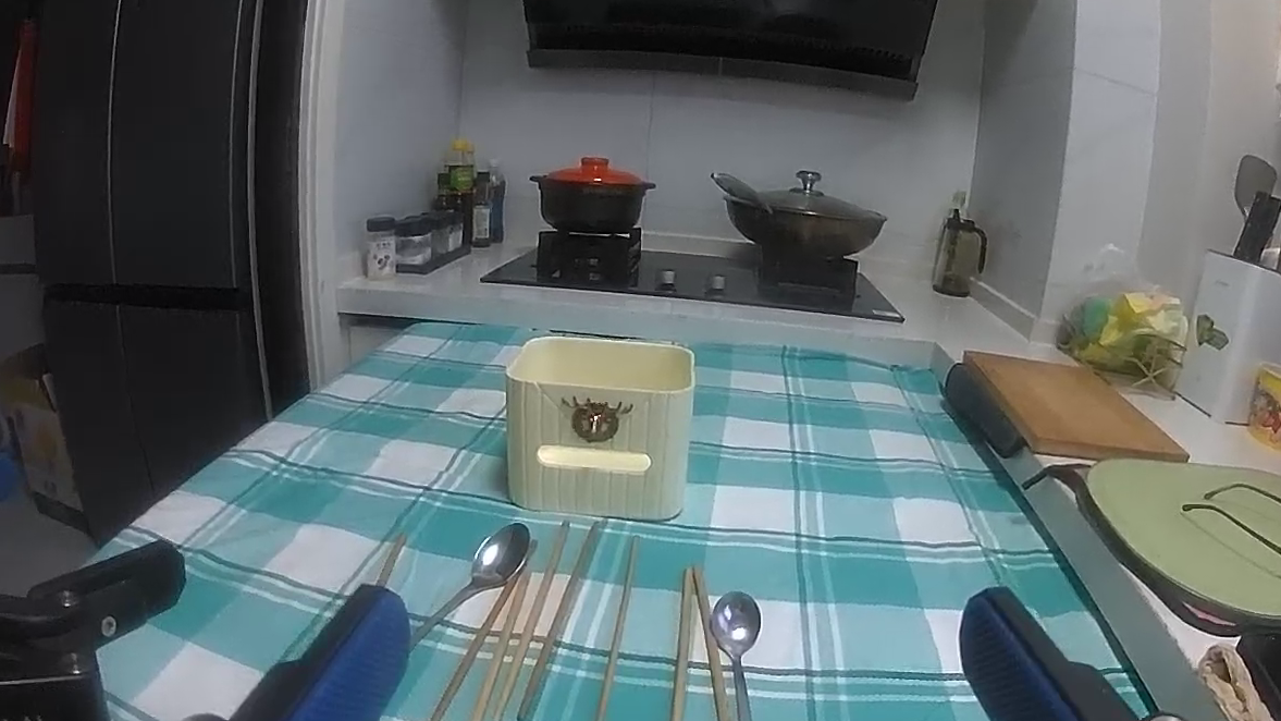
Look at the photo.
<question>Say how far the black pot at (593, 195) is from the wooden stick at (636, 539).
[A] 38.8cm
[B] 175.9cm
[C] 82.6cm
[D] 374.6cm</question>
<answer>[C] 82.6cm</answer>
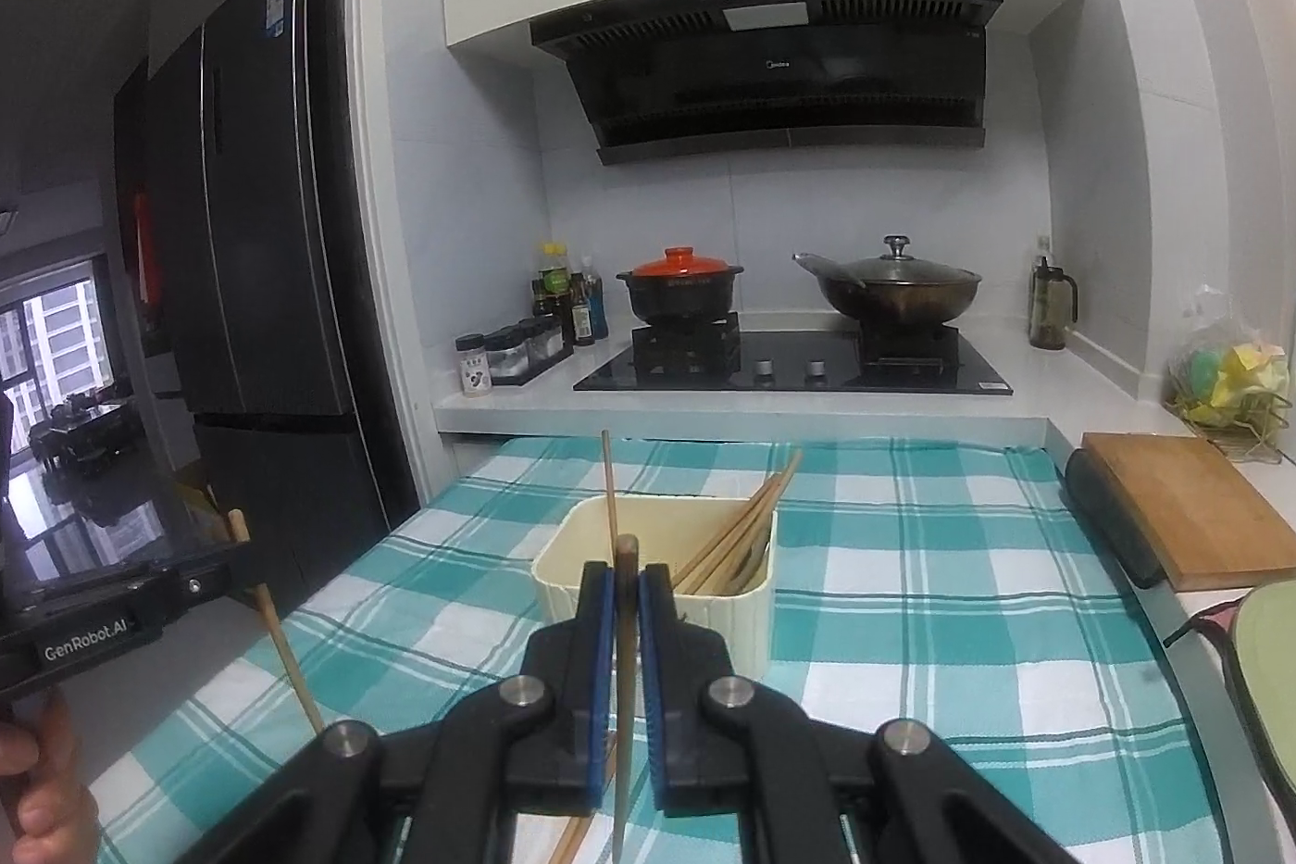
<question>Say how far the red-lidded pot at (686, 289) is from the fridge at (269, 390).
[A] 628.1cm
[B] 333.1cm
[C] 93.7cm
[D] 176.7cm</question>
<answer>[C] 93.7cm</answer>
